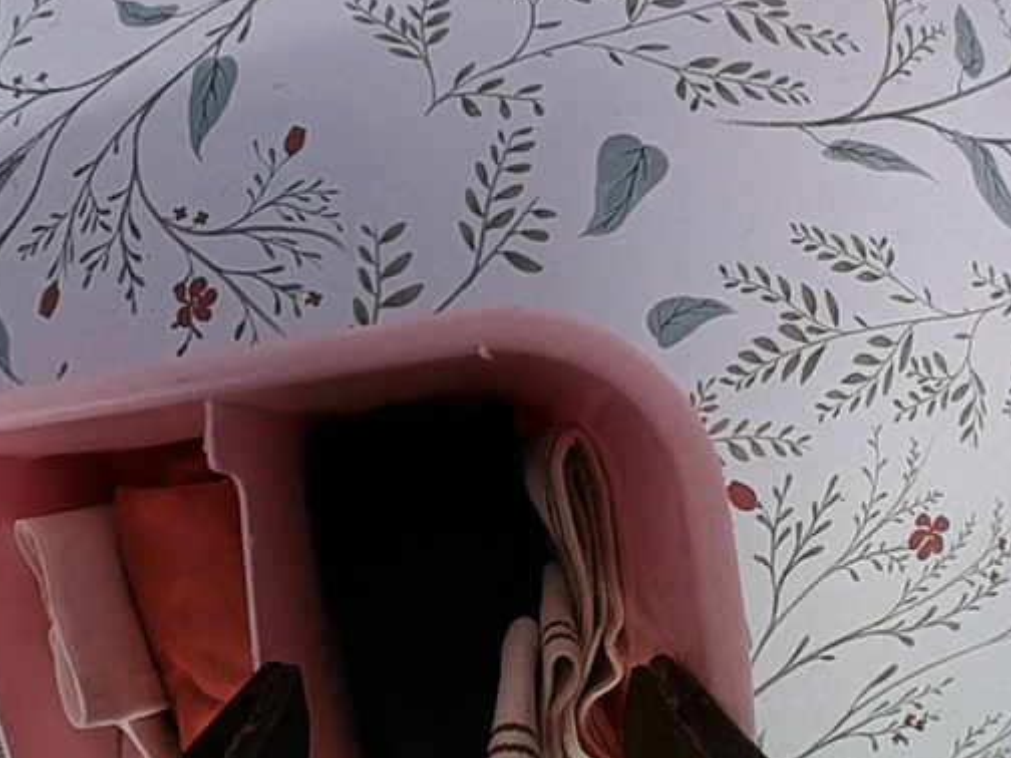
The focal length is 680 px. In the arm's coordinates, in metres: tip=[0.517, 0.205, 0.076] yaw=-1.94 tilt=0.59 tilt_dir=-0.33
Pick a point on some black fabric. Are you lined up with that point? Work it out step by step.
Black fabric: pixel (430, 540)
Spot straight below the gripper: (464, 648)
Error right in the picture ≈ -0.005 m
Error up in the picture ≈ 0.019 m
Picture right, in the arm's axes = (cos(yaw), sin(yaw)) = (cos(-1.94), sin(-1.94)) = (-0.361, -0.933)
Picture up, in the arm's axes = (-sin(yaw), cos(yaw)) = (0.933, -0.361)
Move = error right × picture right + error up × picture up = -0.005 × (-0.361, -0.933) + 0.019 × (0.933, -0.361) = (0.020, -0.002) m
New position = tip + move = (0.517, 0.205) + (0.020, -0.002) = (0.537, 0.203) m
Length of the move = √(0.020² + (-0.002)²) = 0.02010 m
Lined up (within 0.02 m)? 0.02010 ≥ 0.02, so no
